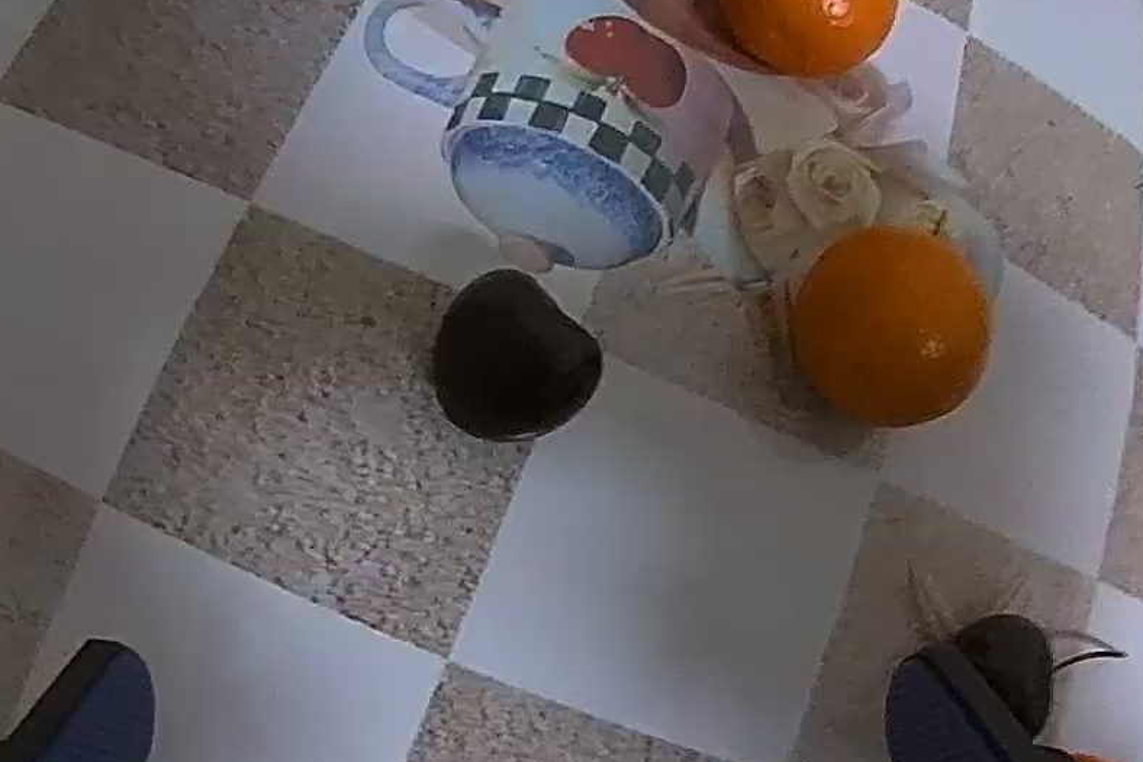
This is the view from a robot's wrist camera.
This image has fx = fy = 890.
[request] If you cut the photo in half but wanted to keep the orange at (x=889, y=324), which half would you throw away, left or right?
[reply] left
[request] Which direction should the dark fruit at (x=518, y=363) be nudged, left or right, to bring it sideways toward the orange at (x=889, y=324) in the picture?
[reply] right
